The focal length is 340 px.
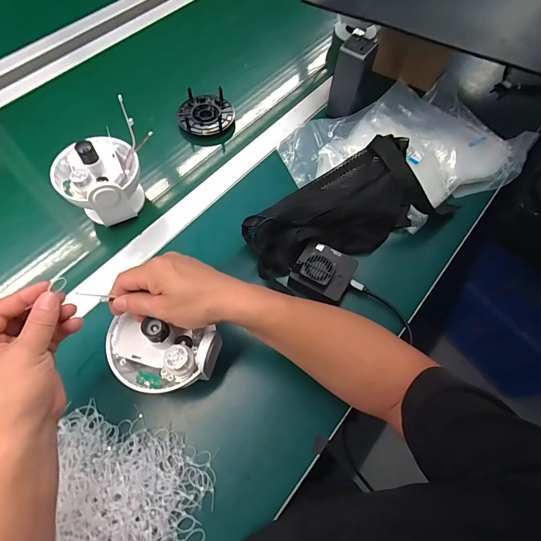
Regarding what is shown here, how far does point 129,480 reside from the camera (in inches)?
14.43

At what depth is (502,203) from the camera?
0.681m

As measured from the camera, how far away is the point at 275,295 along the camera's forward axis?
348 mm

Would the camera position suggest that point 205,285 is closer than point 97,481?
Yes

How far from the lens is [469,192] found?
0.549m

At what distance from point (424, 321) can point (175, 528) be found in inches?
41.14

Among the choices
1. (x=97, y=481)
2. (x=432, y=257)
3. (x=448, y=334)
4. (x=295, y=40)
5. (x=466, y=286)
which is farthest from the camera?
(x=448, y=334)

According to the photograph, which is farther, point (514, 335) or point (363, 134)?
point (514, 335)

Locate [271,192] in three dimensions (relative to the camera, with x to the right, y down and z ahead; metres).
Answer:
(0.002, -0.128, 0.562)

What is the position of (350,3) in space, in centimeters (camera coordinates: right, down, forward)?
(13.1, -43.9, 56.0)

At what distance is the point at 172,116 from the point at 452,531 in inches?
26.92

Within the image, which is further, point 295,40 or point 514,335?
point 514,335

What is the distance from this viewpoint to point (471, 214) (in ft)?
1.730

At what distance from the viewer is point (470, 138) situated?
0.585m

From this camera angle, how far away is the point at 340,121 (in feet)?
1.998

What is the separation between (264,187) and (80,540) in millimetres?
500

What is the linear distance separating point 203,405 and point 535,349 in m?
0.884

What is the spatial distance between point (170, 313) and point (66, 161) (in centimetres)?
32.7

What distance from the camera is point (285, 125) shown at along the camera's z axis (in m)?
0.627

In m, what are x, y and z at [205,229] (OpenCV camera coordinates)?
(-0.101, -0.064, 0.532)

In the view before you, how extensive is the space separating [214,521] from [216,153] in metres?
0.542

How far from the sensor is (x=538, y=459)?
235 mm

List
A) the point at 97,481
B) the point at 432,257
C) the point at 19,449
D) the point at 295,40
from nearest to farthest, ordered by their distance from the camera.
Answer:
the point at 19,449 → the point at 97,481 → the point at 432,257 → the point at 295,40
